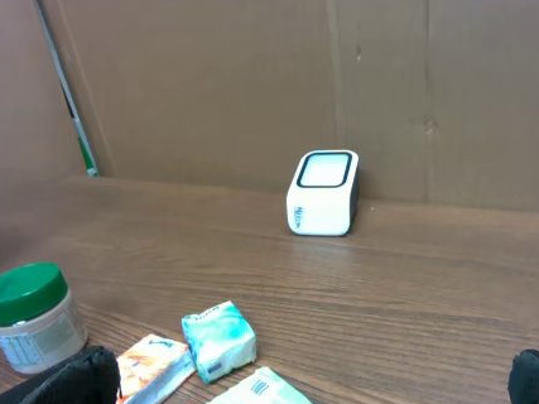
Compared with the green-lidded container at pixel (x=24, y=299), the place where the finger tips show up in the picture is lower.
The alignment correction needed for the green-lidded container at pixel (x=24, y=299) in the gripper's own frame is 25.1 centimeters to the left and 13.6 centimeters down.
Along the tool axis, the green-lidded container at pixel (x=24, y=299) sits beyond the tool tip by 21.2 centimeters.
